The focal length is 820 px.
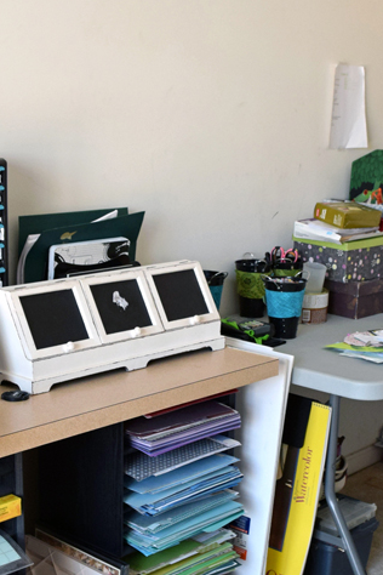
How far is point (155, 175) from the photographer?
7.45ft

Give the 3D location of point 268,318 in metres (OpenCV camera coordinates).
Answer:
(0.23, 0.09, 2.39)

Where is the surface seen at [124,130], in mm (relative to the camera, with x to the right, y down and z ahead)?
(-176, -412, 2171)

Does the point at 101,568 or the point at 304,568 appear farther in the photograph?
the point at 304,568

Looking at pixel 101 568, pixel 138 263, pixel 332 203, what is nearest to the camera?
pixel 101 568

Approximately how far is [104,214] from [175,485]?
2.35 ft

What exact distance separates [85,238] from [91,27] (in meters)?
0.52

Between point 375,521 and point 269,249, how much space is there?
36.0 inches

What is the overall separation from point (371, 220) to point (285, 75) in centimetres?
54

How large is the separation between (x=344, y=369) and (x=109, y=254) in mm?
652

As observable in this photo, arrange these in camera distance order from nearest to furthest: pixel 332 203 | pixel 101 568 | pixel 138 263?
pixel 101 568, pixel 138 263, pixel 332 203

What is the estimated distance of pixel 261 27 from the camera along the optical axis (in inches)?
98.6

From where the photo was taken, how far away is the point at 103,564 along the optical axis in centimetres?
177

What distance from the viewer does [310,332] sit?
2.40m

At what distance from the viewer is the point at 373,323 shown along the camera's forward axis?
253cm

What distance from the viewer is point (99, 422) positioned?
5.16ft

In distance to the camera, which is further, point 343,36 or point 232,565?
point 343,36

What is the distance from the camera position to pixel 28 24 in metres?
1.92

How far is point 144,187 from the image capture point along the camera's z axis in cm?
225

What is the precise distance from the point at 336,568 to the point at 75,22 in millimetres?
1648

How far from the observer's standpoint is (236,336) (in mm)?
2239

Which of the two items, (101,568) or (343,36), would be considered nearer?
(101,568)

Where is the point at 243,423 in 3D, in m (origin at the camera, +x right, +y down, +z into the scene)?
(0.13, 0.35, 2.12)
